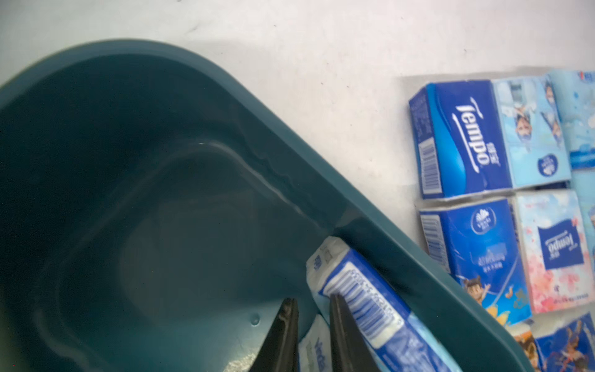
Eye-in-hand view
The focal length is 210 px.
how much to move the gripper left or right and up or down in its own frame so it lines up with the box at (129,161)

The in-plane displacement from the gripper axis to the box at (129,161) amounts to 3.9 in left and 1.9 in up.

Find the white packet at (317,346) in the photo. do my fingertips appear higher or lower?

In the photo, the fingertips appear higher than the white packet at (317,346).

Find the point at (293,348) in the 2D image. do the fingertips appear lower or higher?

In the 2D image, the fingertips appear higher than the point at (293,348).

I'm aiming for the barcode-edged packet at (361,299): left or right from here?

Looks like right.

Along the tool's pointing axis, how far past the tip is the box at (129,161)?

Roughly 1.9 in.

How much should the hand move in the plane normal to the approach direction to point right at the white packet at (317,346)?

Needs 0.2 in right and 1.1 in down to point at the white packet at (317,346).

